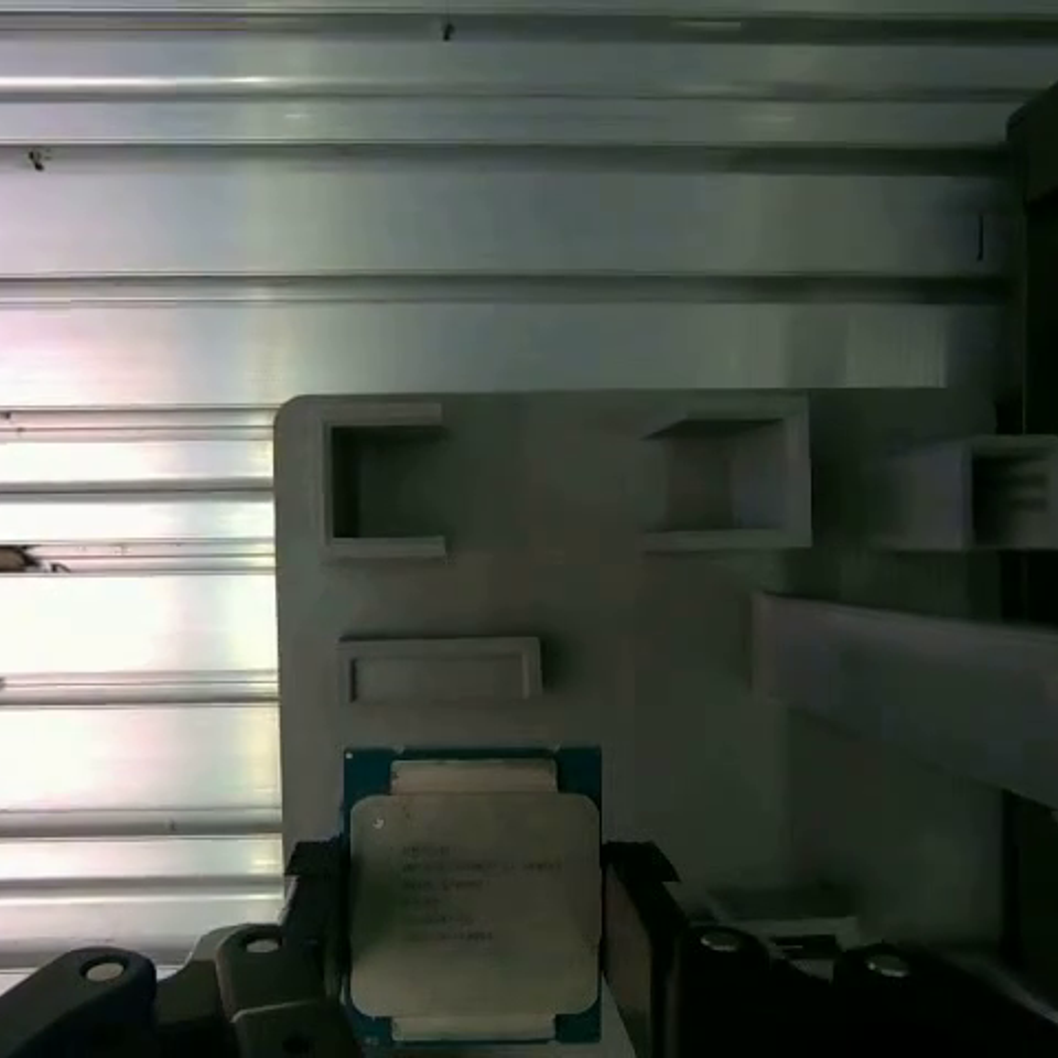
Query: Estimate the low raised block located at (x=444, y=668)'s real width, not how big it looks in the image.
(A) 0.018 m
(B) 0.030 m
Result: A
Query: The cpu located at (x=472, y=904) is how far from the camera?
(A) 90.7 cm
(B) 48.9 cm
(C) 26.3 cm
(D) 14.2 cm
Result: D
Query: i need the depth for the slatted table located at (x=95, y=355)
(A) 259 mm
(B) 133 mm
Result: A
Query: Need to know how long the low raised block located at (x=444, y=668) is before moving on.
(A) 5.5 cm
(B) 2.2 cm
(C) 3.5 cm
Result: A
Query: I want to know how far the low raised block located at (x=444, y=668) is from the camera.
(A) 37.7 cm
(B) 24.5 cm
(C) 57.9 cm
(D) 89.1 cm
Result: B
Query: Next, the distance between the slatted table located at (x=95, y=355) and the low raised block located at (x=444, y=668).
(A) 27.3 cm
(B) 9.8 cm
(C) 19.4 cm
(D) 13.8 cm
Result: D
